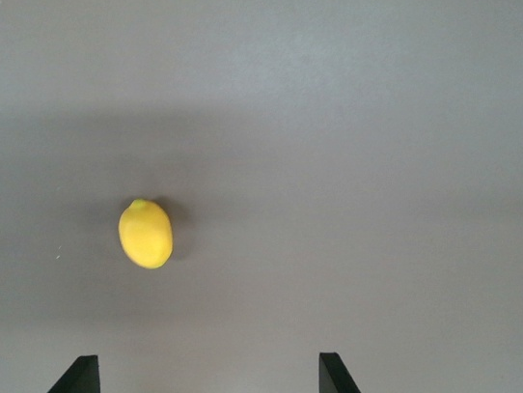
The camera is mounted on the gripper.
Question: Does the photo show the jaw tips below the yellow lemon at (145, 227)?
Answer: yes

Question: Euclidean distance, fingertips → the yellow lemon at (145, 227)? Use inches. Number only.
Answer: 11.9

